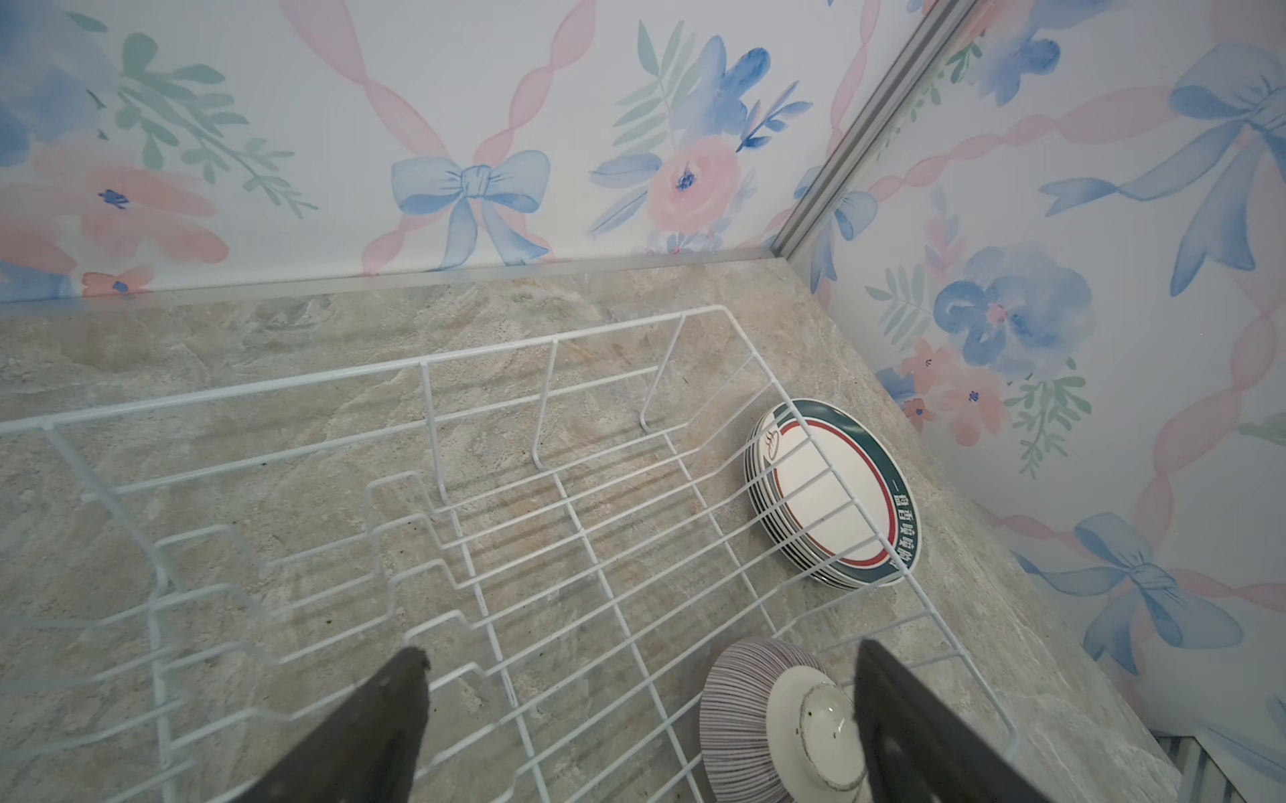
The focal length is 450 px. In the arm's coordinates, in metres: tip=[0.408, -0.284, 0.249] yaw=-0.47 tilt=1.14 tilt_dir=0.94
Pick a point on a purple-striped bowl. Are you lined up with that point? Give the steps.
Purple-striped bowl: at (751, 723)
Where the gripper would land if it went straight down: (496, 740)
Offset right in the image ≈ 0.140 m
Offset up in the image ≈ 0.006 m
Image right, in the arm's axes = (cos(yaw), sin(yaw)) = (cos(-0.47), sin(-0.47)) = (0.892, -0.453)
Image up, in the arm's axes = (-sin(yaw), cos(yaw)) = (0.453, 0.892)
Move = offset right × image right + offset up × image up = 0.140 × (0.892, -0.453) + 0.006 × (0.453, 0.892) = (0.128, -0.058) m
Goal = tip + move = (0.408, -0.284) + (0.128, -0.058) = (0.536, -0.342) m
Distance to move = √(0.128² + (-0.058)²) = 0.141 m
Lined up (within 0.02 m)? 0.141 ≥ 0.02, so no
